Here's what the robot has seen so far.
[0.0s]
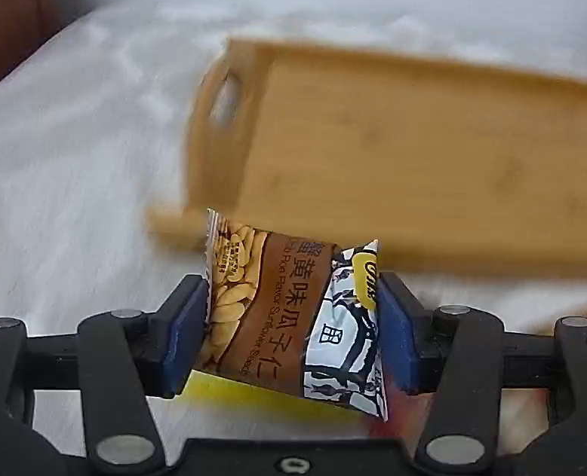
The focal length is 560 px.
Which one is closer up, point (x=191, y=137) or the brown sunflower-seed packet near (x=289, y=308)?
brown sunflower-seed packet near (x=289, y=308)
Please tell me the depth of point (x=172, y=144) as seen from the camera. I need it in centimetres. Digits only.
37.5
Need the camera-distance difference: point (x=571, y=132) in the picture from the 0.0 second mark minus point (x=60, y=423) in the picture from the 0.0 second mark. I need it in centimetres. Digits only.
19.5
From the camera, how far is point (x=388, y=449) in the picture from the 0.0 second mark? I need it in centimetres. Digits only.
6.7
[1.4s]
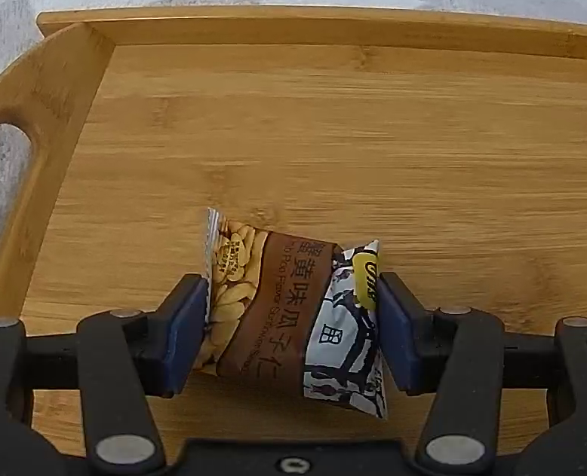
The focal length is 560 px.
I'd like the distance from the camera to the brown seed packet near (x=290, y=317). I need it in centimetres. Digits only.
14.8
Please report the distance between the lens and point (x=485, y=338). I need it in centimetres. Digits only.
9.3
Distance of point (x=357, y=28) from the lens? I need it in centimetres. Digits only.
25.9
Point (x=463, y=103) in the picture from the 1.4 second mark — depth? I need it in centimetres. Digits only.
24.2
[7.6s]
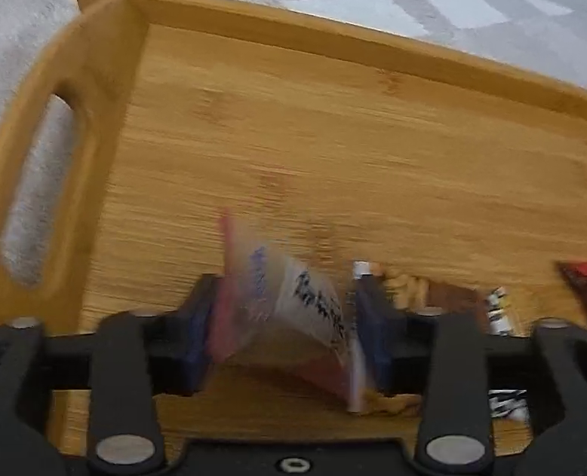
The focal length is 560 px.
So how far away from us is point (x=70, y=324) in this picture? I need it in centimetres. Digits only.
16.5
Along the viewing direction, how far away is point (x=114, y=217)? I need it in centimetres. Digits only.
19.4
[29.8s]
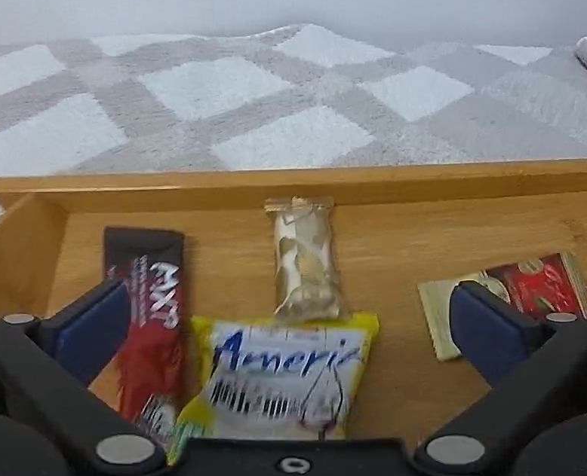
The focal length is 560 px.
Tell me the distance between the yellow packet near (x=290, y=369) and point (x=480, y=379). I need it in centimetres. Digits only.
8.2
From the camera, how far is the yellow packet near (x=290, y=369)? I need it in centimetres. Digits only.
19.9
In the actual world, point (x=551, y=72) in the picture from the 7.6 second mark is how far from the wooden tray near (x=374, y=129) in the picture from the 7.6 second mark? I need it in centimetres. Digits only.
20.6
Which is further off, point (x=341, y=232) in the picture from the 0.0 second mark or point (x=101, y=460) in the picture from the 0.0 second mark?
point (x=341, y=232) in the picture from the 0.0 second mark
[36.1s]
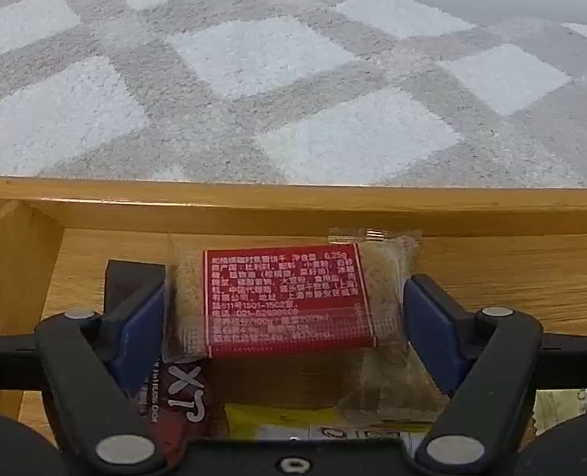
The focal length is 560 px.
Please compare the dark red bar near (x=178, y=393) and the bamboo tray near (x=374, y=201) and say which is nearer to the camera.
dark red bar
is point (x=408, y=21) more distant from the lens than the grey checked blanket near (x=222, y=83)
Yes
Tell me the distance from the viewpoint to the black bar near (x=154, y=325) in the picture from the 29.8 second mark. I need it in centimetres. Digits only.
21.7
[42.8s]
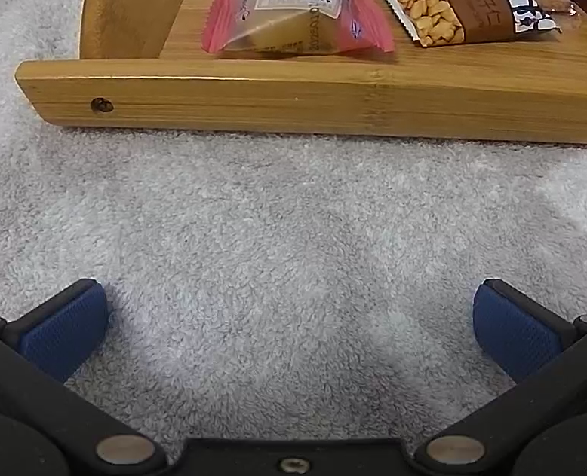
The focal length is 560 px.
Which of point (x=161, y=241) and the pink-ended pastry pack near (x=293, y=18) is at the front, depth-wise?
point (x=161, y=241)
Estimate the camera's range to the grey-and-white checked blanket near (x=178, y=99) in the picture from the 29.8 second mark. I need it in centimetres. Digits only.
37.8
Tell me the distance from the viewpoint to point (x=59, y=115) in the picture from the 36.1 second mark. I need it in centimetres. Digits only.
26.5
